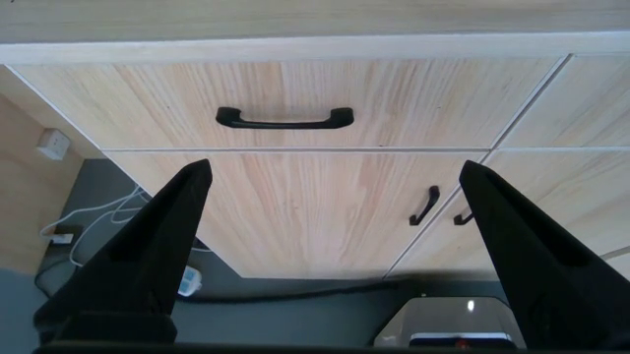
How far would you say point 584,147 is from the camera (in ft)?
1.15

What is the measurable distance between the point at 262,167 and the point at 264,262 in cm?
44.7

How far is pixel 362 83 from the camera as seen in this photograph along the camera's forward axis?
0.27 m

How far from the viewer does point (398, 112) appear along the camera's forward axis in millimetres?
302

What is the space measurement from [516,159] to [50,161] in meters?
1.24

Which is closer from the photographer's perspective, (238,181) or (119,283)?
(119,283)

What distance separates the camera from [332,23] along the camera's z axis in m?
0.24

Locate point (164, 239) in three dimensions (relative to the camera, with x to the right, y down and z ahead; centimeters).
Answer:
(-4.1, 1.6, 8.9)

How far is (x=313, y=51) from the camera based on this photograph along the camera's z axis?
243 mm

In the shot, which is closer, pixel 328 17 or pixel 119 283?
pixel 119 283

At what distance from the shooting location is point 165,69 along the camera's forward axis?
0.845 feet

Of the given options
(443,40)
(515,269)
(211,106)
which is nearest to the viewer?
(515,269)

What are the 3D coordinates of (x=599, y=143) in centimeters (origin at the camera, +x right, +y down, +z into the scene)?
(29.5, -3.9, 34.3)

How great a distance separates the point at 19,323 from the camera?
928 millimetres

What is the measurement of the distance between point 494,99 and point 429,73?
0.07 m

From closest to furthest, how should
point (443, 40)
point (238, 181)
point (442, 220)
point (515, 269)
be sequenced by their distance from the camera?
point (515, 269), point (443, 40), point (238, 181), point (442, 220)

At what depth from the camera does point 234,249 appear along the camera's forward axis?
0.69 meters

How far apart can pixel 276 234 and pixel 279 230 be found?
26mm

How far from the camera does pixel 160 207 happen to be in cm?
9.6

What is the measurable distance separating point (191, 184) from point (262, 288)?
92.4 centimetres

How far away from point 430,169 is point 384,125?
0.361ft

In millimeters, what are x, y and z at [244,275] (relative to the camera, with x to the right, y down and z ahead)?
(-198, 265, 912)
